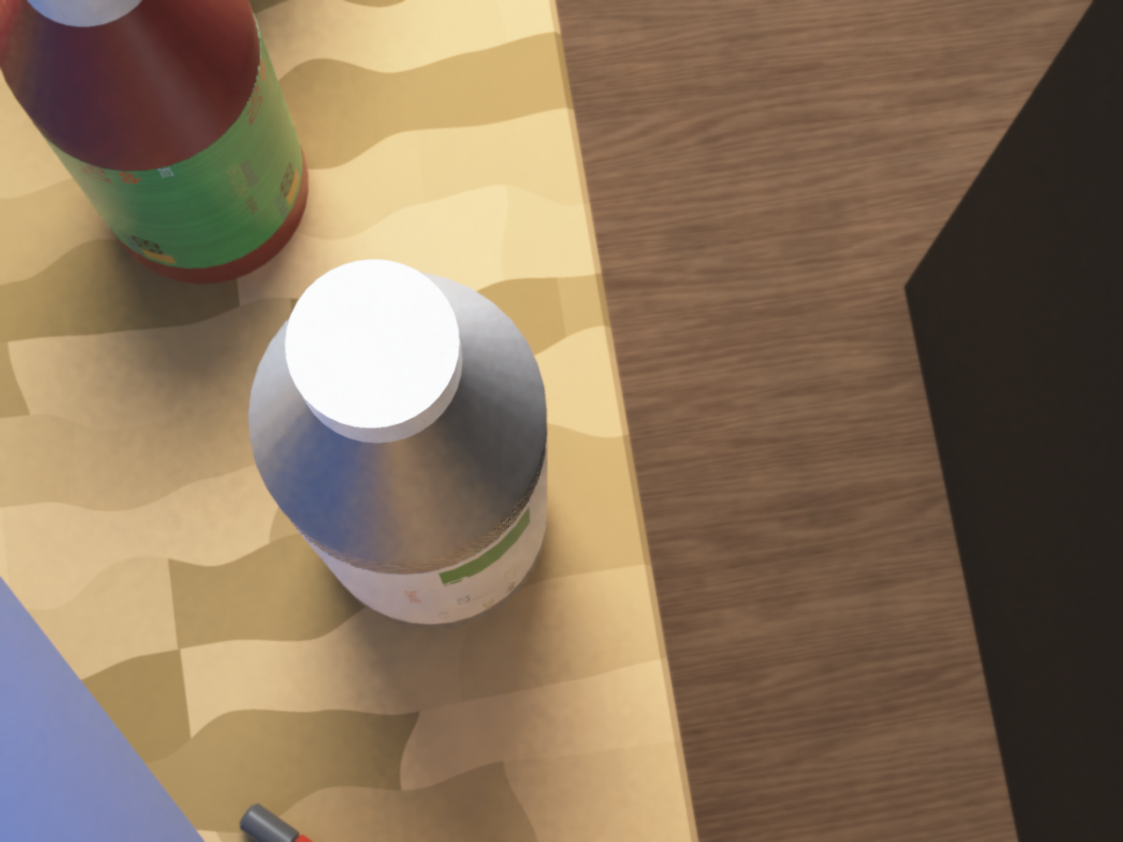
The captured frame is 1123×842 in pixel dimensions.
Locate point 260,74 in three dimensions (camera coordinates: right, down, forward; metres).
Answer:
(-0.071, -0.081, 0.436)

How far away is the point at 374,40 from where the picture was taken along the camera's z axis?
0.533 meters

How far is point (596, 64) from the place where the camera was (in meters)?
1.479

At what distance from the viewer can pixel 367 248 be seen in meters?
0.519

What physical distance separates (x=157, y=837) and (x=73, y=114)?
16.6 centimetres

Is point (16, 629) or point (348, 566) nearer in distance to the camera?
point (348, 566)

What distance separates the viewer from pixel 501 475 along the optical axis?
0.364 metres

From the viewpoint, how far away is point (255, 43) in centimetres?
42.7

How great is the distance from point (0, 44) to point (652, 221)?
105.8 centimetres

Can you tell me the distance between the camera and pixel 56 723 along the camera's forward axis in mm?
421

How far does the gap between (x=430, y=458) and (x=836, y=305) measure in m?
1.122

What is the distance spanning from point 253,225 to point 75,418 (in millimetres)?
76

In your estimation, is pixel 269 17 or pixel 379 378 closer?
pixel 379 378

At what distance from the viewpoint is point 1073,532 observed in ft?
3.638

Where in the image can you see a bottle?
(406, 442)

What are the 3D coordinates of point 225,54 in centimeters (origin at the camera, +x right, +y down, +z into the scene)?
(-7.5, -8.1, 41.2)

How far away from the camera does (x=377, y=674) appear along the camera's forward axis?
1.621 feet

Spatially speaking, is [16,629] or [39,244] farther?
[39,244]
